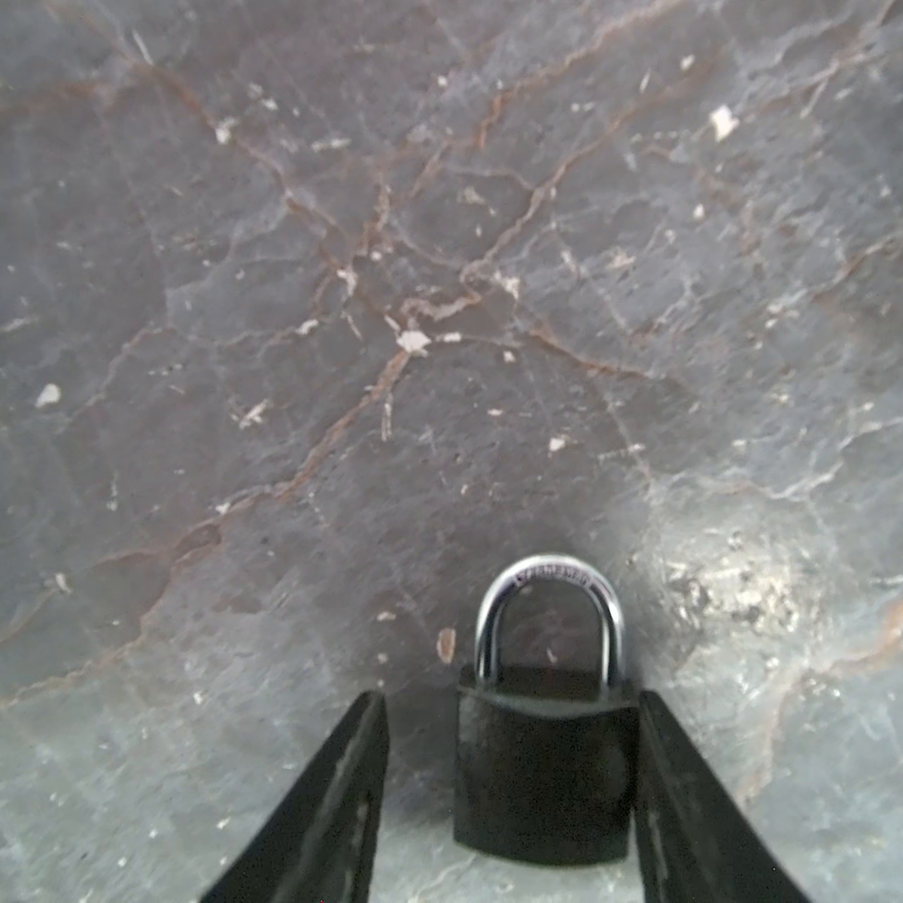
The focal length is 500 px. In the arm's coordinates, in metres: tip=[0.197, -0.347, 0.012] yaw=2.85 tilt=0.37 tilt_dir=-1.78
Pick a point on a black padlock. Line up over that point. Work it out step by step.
Black padlock: at (539, 773)
Going straight down, the gripper lands at: (497, 727)
Offset right in the image ≈ 0.007 m
Offset up in the image ≈ 0.000 m
Image right, in the arm's axes = (cos(yaw), sin(yaw)) = (cos(2.85), sin(2.85)) = (-0.958, 0.287)
Image up, in the arm's axes = (-sin(yaw), cos(yaw)) = (-0.287, -0.958)
Move = offset right · image right + offset up · image up = 0.007 · (-0.958, 0.287) + 0.000 · (-0.287, -0.958) = (-0.007, 0.002) m
New position = tip + move = (0.197, -0.347) + (-0.007, 0.002) = (0.190, -0.345) m
Length of the move = √((-0.007)² + 0.002²) = 0.007 m
Lined up before moving (within 0.02 m)? 0.007 < 0.02, so yes
